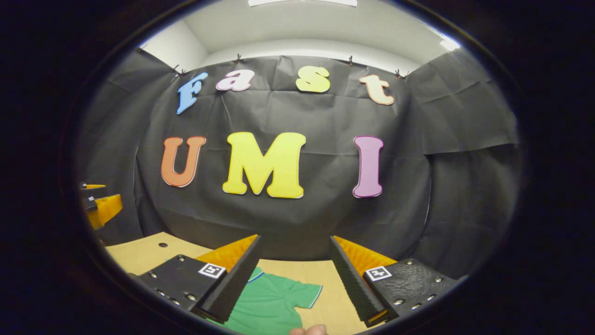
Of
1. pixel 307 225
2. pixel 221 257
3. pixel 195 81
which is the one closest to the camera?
pixel 221 257

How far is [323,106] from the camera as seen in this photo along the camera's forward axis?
730 millimetres

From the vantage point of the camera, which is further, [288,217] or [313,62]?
[313,62]

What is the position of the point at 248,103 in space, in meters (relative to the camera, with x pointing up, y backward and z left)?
(0.411, -0.692, 0.270)

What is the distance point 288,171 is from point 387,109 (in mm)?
736

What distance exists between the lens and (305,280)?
42.5cm

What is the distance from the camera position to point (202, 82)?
2.208ft

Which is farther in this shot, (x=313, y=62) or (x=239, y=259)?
(x=313, y=62)

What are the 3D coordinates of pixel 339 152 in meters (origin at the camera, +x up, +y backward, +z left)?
(0.096, -0.649, -0.183)

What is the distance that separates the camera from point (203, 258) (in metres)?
0.08

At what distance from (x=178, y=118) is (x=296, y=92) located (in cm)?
72.6

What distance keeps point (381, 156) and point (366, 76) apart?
2.457ft

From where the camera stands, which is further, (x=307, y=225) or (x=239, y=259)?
(x=307, y=225)

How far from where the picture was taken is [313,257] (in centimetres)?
58.8

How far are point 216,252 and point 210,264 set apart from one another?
0.097ft

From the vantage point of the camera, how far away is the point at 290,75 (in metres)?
0.76

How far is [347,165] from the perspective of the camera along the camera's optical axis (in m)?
0.63

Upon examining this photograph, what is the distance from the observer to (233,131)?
659 mm

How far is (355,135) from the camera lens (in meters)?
0.67

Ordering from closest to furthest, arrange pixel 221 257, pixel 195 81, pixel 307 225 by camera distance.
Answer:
pixel 221 257 < pixel 307 225 < pixel 195 81

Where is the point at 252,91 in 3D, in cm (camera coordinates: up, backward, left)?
(51.8, -71.7, 26.6)

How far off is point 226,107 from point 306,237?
2.772 feet

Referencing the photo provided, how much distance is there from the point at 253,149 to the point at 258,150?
0.092 ft
